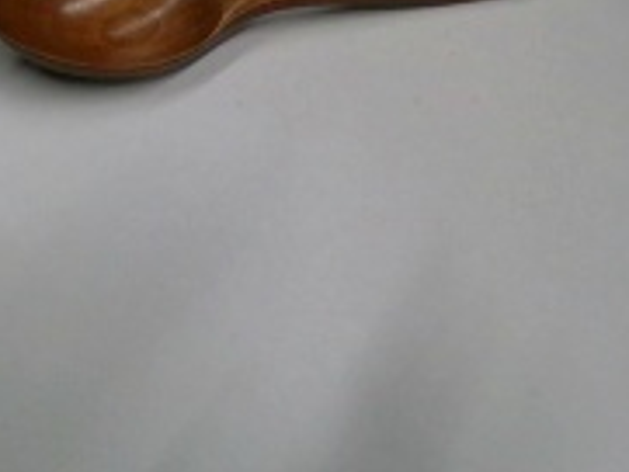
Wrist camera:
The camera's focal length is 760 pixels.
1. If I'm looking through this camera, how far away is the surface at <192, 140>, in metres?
About 0.196 m
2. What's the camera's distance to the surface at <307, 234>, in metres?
About 0.185 m
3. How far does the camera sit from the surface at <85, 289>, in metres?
About 0.165 m
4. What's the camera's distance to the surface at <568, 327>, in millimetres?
About 183 mm
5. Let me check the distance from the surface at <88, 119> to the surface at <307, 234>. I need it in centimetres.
About 6.6 cm
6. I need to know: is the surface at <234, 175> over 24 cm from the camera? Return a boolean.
False
